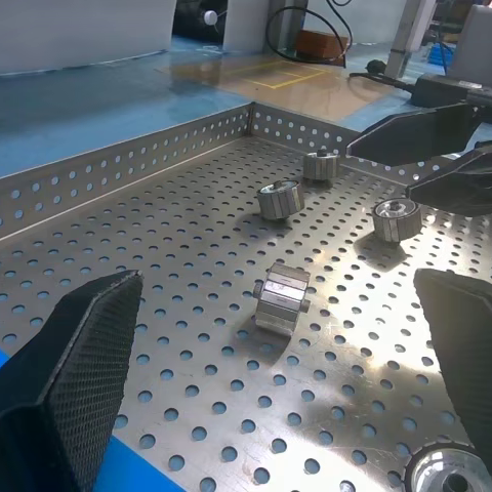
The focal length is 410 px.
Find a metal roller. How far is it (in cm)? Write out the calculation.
Pixel: (281, 199)
Edge pixels: (259, 203), (303, 195)
Apparent size = sqrt((303 - 259)^2 + (203 - 195)^2) = 45 px
Actual size: about 3.5 cm
Depth = focal length * actual size / apparent size = 410 * 3.5 / 45 = 31.9 cm
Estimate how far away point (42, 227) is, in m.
0.29
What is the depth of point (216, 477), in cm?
15.8
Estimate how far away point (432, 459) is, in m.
0.14
